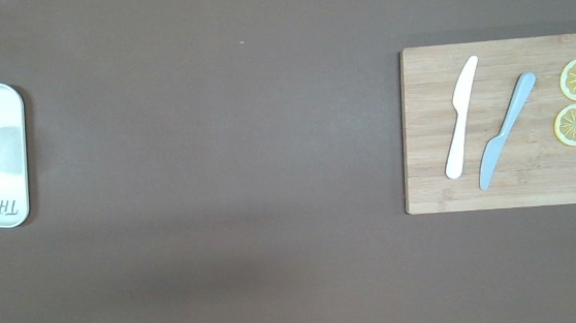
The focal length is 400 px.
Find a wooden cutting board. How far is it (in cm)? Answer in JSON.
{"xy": [433, 168], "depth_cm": 58.7}
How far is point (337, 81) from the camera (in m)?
0.584
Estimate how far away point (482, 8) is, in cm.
56.3
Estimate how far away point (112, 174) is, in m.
0.615
